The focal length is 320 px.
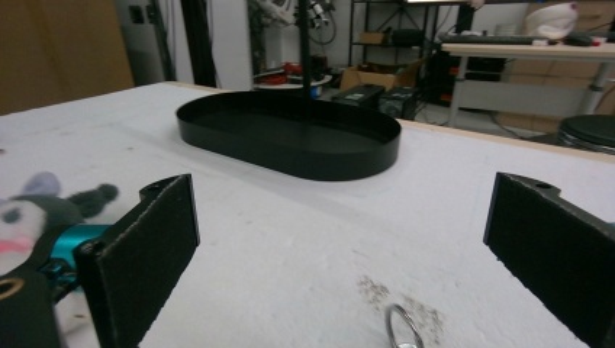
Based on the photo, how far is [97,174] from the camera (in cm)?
31.6

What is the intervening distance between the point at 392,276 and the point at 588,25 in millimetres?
1886

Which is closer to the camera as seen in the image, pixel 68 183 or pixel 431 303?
pixel 431 303

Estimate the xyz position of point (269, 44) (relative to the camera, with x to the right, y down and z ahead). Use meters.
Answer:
(-0.367, -1.277, 3.073)

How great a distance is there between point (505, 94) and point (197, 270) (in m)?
1.903

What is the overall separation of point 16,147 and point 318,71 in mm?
2947

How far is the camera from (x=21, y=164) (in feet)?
1.130

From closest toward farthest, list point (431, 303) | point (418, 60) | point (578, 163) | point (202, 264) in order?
1. point (431, 303)
2. point (202, 264)
3. point (578, 163)
4. point (418, 60)

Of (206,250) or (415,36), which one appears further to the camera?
(415,36)

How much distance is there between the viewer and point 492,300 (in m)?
0.177

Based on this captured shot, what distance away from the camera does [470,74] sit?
2.068m

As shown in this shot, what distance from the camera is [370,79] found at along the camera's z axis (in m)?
2.463

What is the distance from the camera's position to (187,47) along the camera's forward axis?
4.540 feet

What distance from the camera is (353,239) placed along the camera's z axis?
0.738ft

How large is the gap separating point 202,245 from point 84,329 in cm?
7.8

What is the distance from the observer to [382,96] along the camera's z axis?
171.7 cm

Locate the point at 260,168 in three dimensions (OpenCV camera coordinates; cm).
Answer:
(-4.8, -0.6, 32.5)
